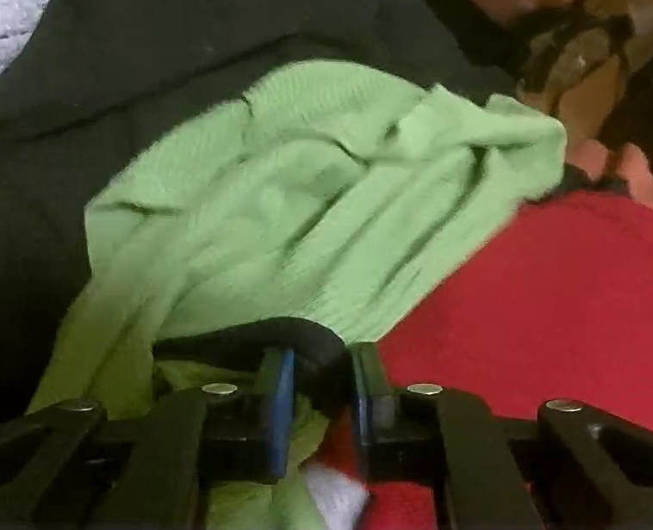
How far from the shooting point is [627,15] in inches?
26.86

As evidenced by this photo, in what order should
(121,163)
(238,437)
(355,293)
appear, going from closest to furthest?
(238,437), (355,293), (121,163)

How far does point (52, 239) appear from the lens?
202 millimetres

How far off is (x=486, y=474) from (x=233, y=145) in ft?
0.551

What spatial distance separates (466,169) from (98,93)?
0.136m

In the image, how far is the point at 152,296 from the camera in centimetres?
18.7

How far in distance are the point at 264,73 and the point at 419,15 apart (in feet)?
0.390

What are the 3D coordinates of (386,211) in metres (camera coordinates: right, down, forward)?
(0.019, -0.017, 0.201)

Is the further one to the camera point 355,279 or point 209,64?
point 209,64

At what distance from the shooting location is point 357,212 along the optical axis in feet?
0.654

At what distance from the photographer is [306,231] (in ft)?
0.646

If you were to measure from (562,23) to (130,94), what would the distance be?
55.3cm

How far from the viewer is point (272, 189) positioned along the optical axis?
0.202 meters

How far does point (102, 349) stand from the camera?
0.612 feet

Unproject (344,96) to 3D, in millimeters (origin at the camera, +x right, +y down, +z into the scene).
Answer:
(7, -62, 232)

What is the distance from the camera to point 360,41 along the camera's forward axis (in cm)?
25.5

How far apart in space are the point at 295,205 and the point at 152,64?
0.258ft

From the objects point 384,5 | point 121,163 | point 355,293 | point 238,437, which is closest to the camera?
point 238,437

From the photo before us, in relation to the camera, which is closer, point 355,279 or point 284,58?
point 355,279

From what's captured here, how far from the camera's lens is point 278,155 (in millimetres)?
205

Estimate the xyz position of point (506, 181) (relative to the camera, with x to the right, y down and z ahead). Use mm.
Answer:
(65, -30, 226)

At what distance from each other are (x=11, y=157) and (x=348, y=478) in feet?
0.496

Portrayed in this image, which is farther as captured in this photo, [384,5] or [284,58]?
[384,5]
